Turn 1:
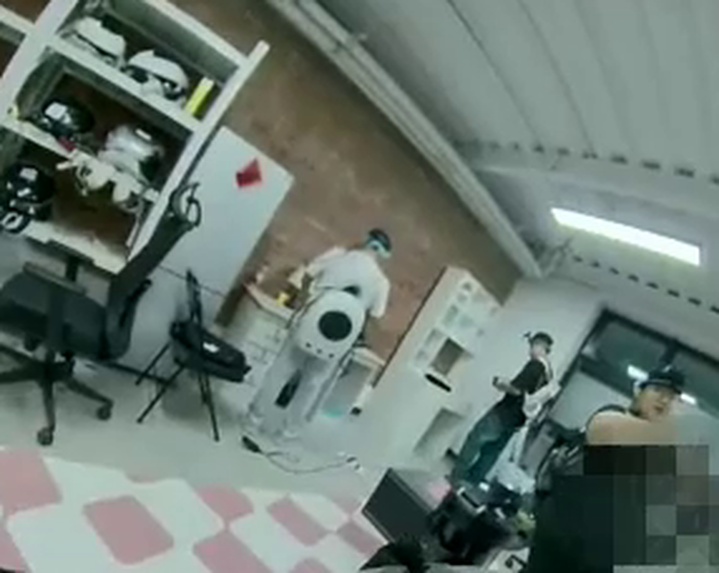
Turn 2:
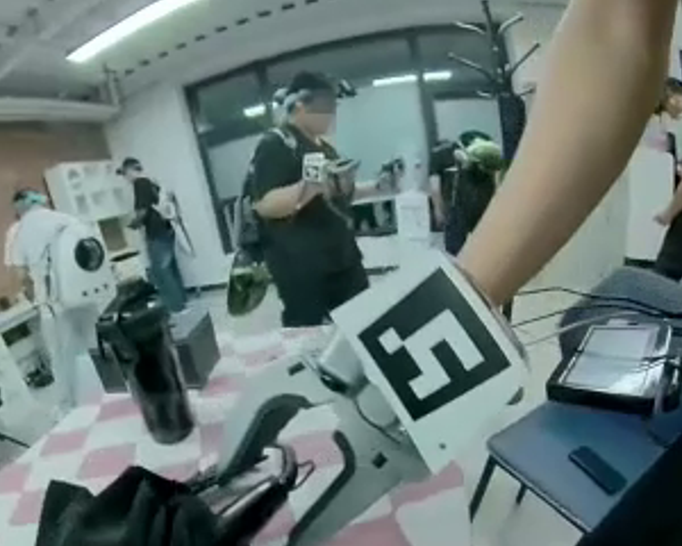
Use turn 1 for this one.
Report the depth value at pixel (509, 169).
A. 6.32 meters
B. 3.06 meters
B
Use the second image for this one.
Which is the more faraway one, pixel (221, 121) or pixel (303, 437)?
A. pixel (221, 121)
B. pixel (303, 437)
A
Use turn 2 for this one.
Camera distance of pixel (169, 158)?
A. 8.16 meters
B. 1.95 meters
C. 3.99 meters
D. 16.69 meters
C
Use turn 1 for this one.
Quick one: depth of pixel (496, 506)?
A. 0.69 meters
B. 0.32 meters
B
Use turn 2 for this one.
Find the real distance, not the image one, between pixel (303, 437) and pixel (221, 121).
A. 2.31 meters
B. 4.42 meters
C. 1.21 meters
B
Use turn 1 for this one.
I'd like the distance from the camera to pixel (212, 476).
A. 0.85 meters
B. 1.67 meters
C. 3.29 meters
B
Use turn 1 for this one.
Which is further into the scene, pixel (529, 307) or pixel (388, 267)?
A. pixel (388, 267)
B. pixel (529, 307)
B
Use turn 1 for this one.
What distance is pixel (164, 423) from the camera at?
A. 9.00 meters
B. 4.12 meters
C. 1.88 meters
C
